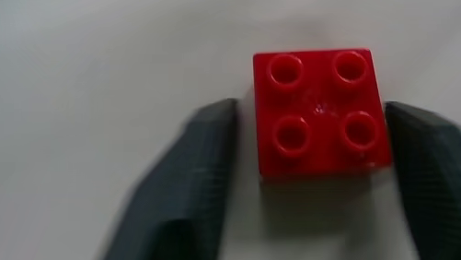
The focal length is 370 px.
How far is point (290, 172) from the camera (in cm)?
8.9
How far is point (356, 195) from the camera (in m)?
0.099
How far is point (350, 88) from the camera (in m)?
0.093
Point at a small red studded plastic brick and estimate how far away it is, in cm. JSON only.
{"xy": [320, 111], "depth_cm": 9.2}
